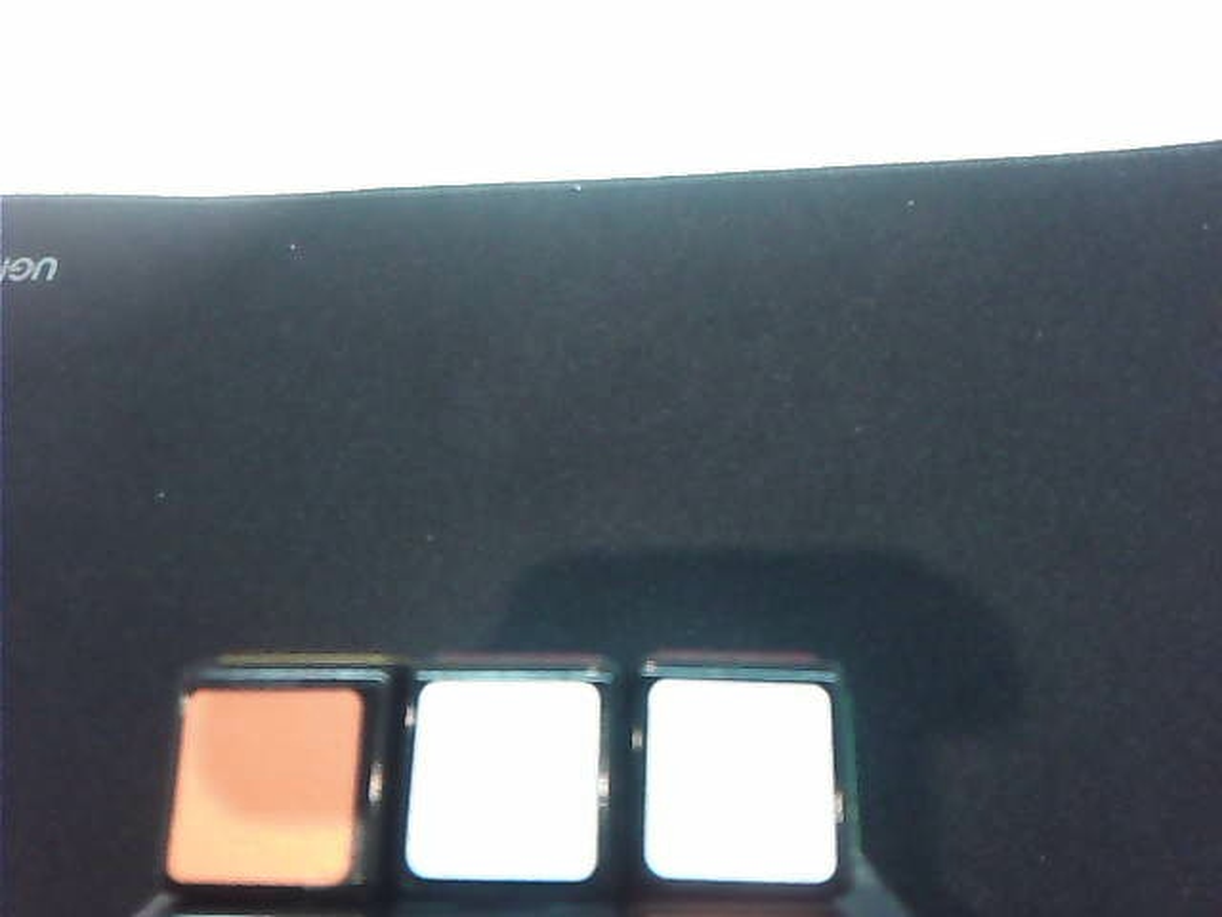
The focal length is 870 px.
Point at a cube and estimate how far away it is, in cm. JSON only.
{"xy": [506, 774], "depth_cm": 8.7}
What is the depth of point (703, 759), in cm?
8.7
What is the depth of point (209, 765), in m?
0.090
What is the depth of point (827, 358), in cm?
16.3
